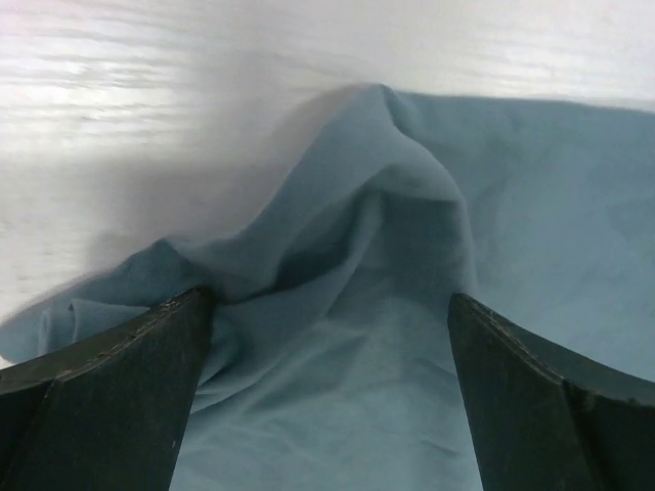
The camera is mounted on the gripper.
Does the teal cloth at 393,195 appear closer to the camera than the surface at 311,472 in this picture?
Yes.
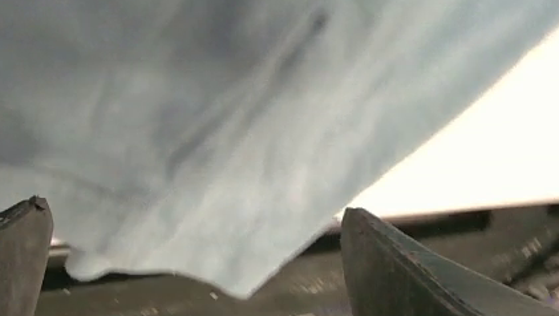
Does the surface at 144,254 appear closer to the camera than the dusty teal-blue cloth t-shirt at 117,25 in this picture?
No.
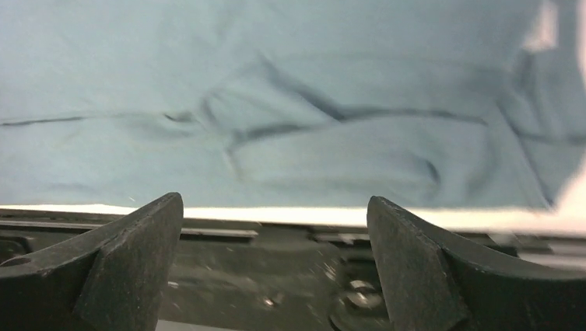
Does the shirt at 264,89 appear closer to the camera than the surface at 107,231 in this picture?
No.
